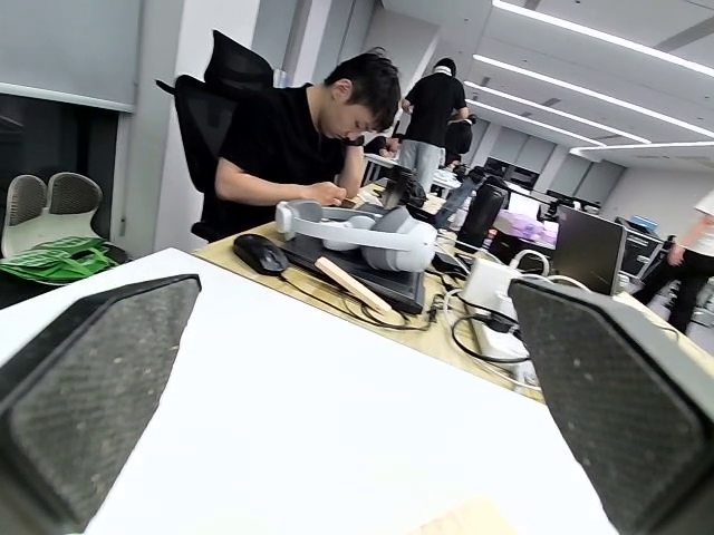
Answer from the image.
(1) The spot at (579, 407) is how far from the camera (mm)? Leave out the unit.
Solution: 66
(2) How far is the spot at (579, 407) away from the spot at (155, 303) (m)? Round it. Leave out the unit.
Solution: 0.09
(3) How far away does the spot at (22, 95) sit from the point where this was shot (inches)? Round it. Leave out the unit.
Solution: 37
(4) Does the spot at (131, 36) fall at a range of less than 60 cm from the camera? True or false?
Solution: false
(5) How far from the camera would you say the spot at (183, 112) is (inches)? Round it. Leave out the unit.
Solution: 36
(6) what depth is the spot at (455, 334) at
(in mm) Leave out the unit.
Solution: 515
